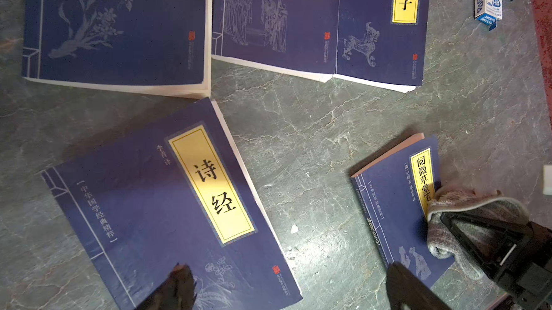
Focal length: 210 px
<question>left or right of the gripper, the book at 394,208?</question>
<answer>Right.</answer>
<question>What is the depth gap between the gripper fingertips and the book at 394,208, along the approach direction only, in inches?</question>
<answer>6.0 inches.</answer>
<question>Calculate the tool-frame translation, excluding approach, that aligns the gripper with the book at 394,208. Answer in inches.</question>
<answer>Right 5.4 inches / down 3.7 inches.</answer>
